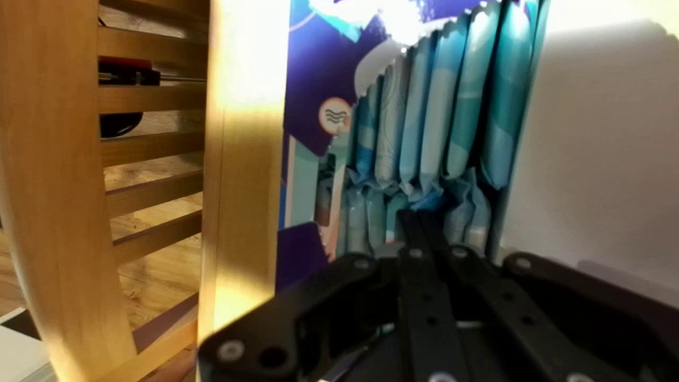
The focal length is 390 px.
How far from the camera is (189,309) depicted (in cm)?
42.5

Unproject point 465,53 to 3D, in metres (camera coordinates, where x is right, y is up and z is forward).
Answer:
(0.044, 0.050, 0.140)

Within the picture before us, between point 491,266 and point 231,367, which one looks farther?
point 491,266

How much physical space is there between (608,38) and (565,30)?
13mm

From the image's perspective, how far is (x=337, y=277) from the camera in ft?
0.370

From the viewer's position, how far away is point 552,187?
0.460 feet

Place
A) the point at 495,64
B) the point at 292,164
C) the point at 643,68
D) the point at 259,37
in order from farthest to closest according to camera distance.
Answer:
the point at 259,37 → the point at 292,164 → the point at 495,64 → the point at 643,68

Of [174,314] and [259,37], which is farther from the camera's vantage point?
[174,314]

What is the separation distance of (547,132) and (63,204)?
12.85 inches

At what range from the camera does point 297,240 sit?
0.172 meters

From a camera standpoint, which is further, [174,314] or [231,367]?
[174,314]

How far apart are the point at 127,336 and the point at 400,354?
351 millimetres

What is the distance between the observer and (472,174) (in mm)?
154

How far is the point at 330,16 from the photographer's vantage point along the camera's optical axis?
0.140m

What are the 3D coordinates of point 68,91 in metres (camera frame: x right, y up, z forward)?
(-0.198, 0.073, 0.282)

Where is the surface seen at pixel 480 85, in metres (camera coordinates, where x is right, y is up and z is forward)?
(0.050, 0.039, 0.141)

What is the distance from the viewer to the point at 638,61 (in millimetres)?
120

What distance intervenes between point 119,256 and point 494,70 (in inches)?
13.40

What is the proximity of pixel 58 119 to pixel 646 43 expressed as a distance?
337 mm

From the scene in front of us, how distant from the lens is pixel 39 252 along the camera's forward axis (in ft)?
0.942

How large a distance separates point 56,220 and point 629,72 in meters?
0.355

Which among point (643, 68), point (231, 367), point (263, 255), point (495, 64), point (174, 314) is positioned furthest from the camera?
point (174, 314)

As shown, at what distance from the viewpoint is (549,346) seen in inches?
3.07
